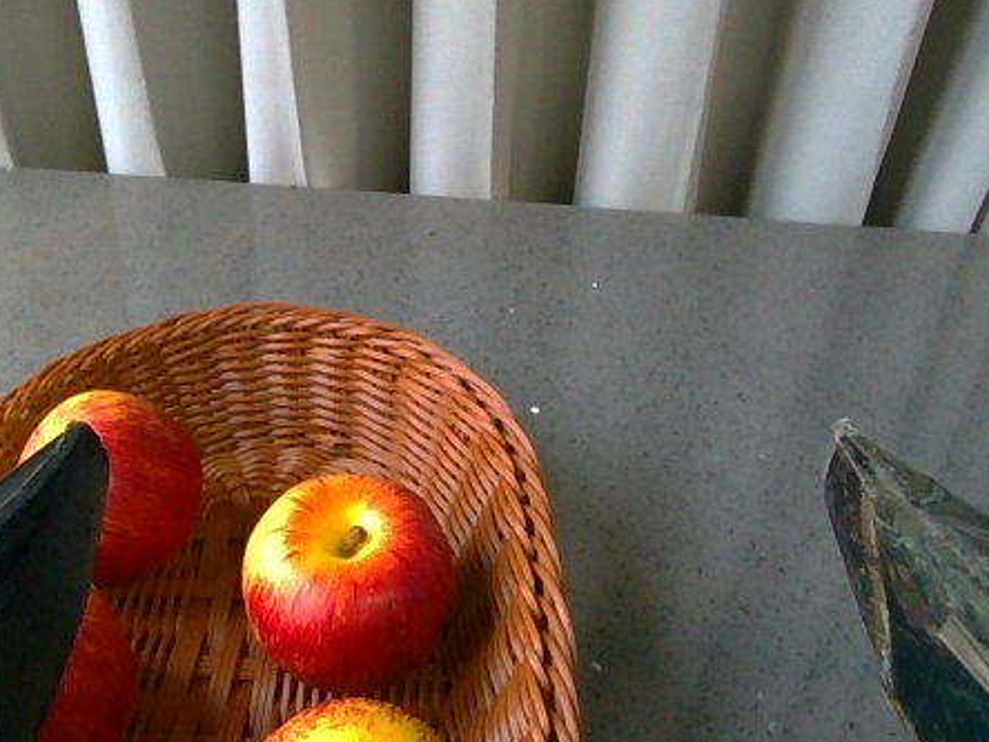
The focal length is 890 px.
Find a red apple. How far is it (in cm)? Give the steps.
Pixel: (346, 569)
Edges: (243, 583), (455, 583)
Size in the image = 455 − 243 = 212 px
Actual size ≈ 7.1 cm
Depth = focal length × actual size / size in the image = 890 × 7.1 / 212 = 29.8 cm
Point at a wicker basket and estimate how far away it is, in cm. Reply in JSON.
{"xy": [286, 391], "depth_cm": 43.4}
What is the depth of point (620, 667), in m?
0.35
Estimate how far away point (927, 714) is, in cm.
8.1
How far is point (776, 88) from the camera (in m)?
0.64
